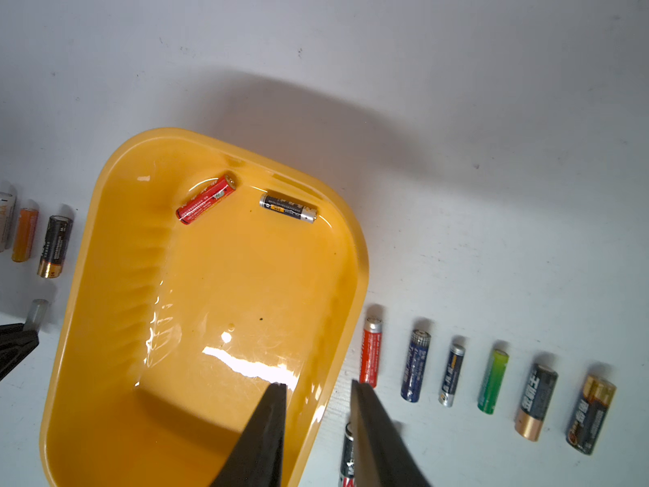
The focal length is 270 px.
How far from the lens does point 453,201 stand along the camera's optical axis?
19.9cm

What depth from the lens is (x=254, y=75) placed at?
201mm

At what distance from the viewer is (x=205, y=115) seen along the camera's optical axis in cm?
20.6

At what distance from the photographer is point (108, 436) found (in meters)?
0.20

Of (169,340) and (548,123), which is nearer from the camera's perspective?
(548,123)

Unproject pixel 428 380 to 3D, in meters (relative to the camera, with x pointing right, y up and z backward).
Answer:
(0.078, -0.097, -0.211)

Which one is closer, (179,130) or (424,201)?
(179,130)

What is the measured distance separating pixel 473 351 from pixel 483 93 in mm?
171

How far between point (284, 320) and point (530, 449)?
0.20 m

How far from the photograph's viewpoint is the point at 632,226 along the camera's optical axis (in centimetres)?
19.2

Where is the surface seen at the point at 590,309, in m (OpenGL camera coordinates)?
(0.185, -0.043, -0.199)

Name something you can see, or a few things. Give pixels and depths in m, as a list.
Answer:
- yellow storage box (364, 270): 0.144 m
- dark battery (289, 206): 0.196 m
- red battery (207, 199): 0.197 m

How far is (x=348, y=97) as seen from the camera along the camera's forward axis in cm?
19.8

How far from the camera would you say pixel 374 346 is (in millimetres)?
200

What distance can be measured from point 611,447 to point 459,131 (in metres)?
0.24

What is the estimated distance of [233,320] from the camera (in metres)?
0.21

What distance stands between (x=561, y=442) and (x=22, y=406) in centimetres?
45.7
